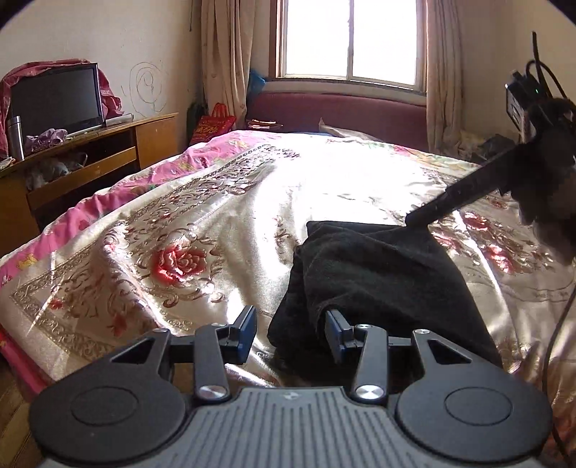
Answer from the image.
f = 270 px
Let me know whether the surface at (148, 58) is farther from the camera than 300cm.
nope
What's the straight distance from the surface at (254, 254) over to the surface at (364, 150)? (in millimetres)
That's roughly 930mm.
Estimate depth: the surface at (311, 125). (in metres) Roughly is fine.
Around 2.10m.
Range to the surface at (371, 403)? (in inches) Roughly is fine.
The depth is 2in.
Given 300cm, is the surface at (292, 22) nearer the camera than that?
yep
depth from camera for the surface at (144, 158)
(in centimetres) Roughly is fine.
It's about 118cm away.
